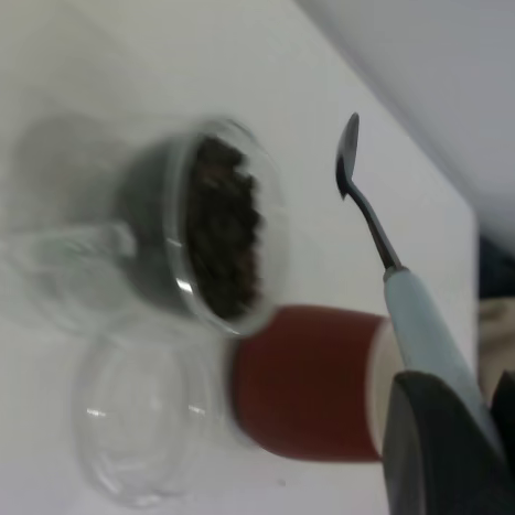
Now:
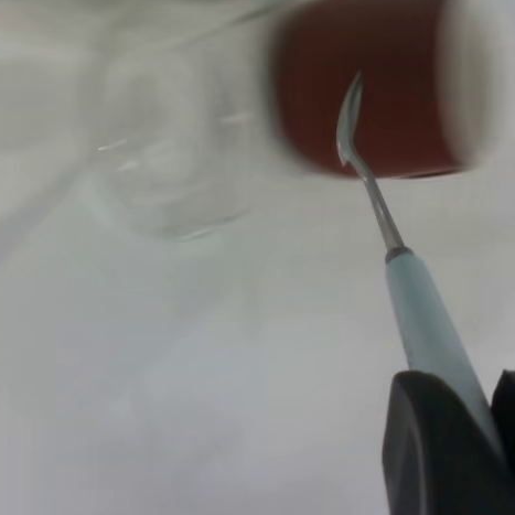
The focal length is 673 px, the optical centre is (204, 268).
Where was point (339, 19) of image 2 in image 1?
[272, 324]
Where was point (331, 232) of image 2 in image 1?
[259, 496]
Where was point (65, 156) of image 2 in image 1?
[37, 423]
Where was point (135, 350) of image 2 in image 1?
out of view
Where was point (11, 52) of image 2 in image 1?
[12, 343]
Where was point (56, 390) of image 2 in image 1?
out of view
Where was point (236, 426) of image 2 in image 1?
out of view
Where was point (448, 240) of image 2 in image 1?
[373, 509]
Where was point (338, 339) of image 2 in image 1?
out of view
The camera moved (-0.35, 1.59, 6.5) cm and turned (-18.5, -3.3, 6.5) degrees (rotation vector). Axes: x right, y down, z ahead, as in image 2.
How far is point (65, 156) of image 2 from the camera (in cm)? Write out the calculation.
Match in image 1: (37, 423)
Lens distortion: small
Without the rotation = (37, 423) rotated by (18.5, 3.3, -6.5) degrees = (87, 218)
Disparity in y = 218 − 156 = 62 px
Pixels from centre = 218 − 268 = -50 px
Depth = (focal length × move down − pixels from centre × move ahead) / disparity = (673 × 1.59 − (-50) × 6.5) / 62 = (1070.07 − (-325)) / 62 = 1395.07 / 62 = 22.5 cm
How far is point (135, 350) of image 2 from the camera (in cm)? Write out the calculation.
Match in image 1: out of view, so can't triangulate
Depth by eye ≈ 26.2 cm
